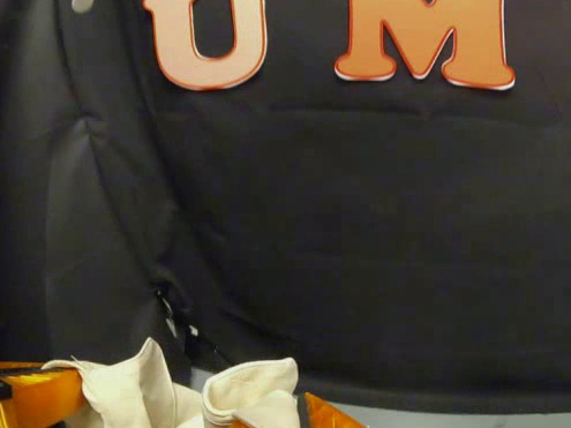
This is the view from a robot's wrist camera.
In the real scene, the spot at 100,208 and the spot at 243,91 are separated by 549 mm, point to point.
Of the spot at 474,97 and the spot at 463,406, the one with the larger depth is the spot at 463,406.
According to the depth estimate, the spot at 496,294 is 834 mm from the camera.
